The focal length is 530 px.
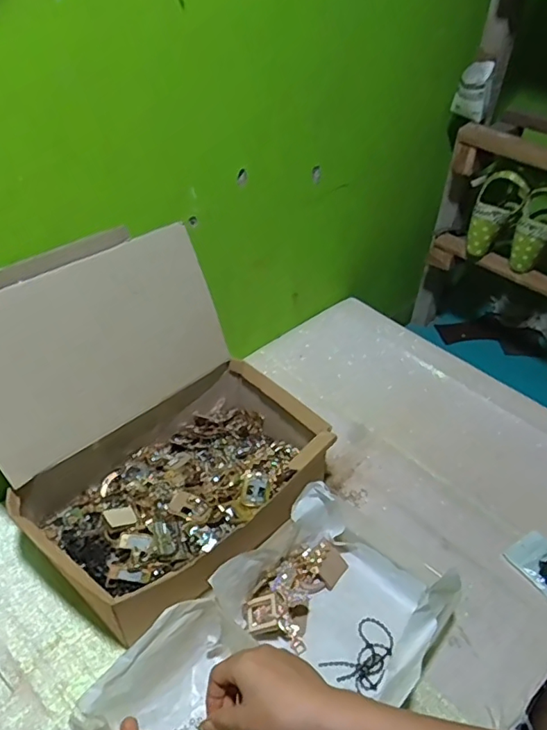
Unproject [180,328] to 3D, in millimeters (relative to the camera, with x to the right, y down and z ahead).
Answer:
(-116, -45, 688)

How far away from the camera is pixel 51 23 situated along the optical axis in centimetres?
48.4

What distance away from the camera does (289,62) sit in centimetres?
69.3

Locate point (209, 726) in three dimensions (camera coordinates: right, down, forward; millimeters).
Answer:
(-53, 299, 421)

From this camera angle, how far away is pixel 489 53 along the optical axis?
902mm

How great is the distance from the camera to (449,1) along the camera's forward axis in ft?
2.660

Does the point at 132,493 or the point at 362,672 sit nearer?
the point at 362,672

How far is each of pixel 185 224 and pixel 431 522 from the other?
48.9cm

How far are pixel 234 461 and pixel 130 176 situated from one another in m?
0.355

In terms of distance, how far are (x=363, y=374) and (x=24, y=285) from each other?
1.704 feet

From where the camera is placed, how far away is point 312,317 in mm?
981

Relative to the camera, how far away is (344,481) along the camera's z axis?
72.1 cm

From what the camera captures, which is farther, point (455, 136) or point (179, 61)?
point (455, 136)

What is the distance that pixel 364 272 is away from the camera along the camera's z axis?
108.6cm

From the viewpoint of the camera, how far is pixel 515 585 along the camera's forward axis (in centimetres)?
61.3

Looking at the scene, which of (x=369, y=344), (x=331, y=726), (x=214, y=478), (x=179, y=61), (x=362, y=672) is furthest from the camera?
(x=369, y=344)

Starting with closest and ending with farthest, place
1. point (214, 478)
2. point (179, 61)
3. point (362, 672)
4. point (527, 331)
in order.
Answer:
point (362, 672) → point (179, 61) → point (214, 478) → point (527, 331)

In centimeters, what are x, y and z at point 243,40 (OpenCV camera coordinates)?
(-3.2, -35.6, 62.6)

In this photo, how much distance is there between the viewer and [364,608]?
58.4 cm

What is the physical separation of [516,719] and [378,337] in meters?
0.599

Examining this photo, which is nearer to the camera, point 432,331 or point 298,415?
point 298,415

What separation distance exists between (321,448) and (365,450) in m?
0.158

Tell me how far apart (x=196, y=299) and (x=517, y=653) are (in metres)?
0.557
